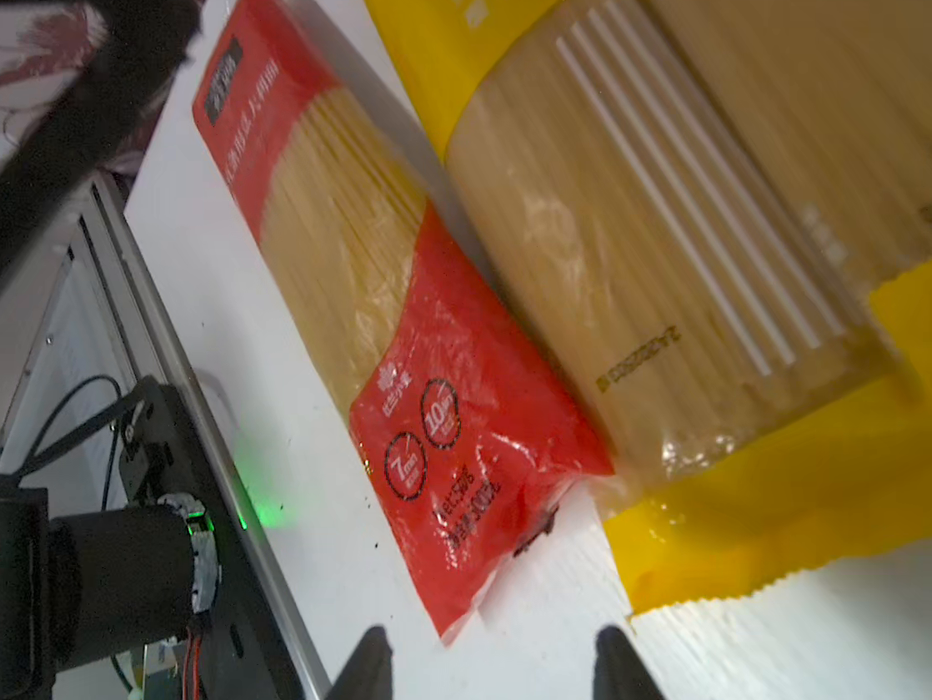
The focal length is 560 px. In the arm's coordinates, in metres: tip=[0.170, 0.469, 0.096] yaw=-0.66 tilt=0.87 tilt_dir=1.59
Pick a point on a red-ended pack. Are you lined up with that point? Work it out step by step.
Red-ended pack: pixel (457, 430)
Going straight down, the gripper lands at: (638, 575)
Error right in the picture ≈ -0.050 m
Error up in the picture ≈ 0.036 m
Picture right, in the arm's axes = (cos(yaw), sin(yaw)) = (cos(-0.66), sin(-0.66)) = (0.790, -0.613)
Picture up, in the arm's axes = (-sin(yaw), cos(yaw)) = (0.613, 0.790)
Move = error right · picture right + error up · picture up = -0.050 · (0.790, -0.613) + 0.036 · (0.613, 0.790) = (-0.017, 0.059) m
Target = tip + move = (0.170, 0.469) + (-0.017, 0.059) = (0.153, 0.528) m
Length of the move = √((-0.017)² + 0.059²) = 0.061 m
Lined up (within 0.02 m)? 0.061 ≥ 0.02, so no
